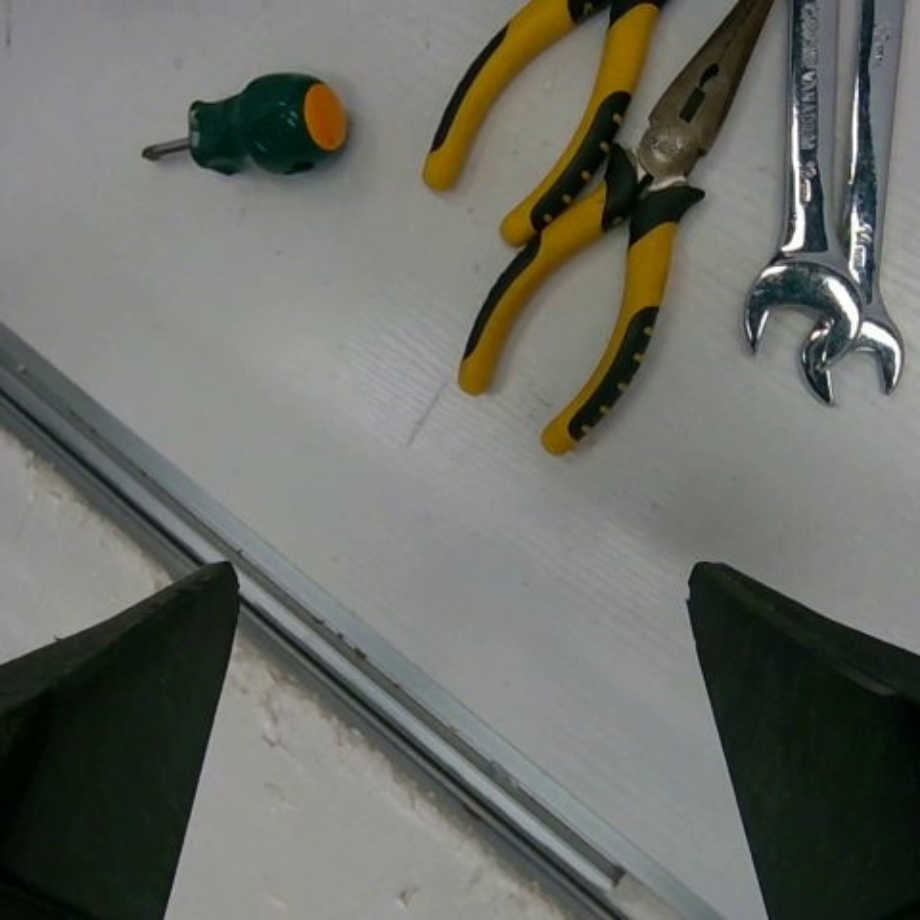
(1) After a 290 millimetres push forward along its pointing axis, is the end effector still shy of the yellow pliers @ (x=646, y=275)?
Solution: No.
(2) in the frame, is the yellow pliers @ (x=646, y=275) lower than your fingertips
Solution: No.
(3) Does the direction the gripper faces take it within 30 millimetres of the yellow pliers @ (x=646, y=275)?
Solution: No.
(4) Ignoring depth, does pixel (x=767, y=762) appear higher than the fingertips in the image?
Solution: No.
